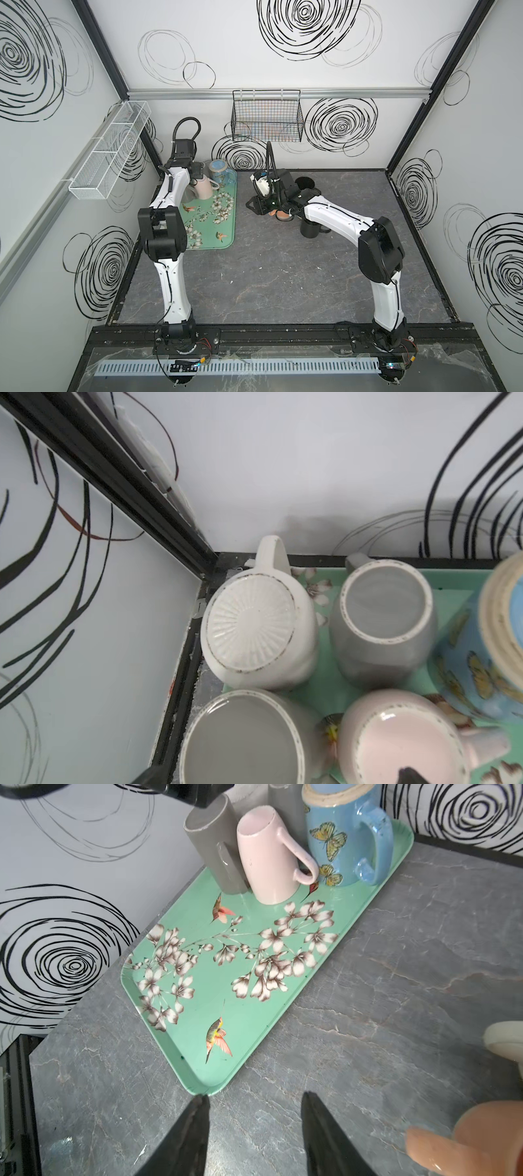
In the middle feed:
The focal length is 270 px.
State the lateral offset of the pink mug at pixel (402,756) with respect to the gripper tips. right: 0.062 m
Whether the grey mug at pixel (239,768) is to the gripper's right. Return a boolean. false
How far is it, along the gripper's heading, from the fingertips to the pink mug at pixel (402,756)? 0.031 m
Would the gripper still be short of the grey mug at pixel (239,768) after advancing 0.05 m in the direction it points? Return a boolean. false
